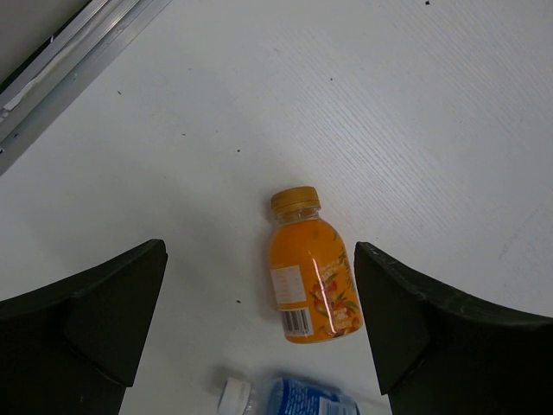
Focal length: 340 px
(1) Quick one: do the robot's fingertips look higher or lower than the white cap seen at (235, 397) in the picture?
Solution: Higher.
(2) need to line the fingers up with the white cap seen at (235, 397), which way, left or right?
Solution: Left.
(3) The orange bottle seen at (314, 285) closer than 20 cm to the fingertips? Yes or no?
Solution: Yes.
